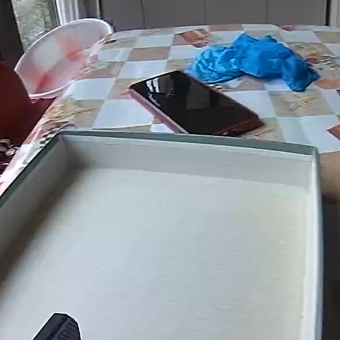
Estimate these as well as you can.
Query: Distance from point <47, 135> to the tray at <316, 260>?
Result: about 29.5 centimetres
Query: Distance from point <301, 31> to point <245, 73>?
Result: about 24.9 centimetres
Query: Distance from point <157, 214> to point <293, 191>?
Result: about 10.2 centimetres
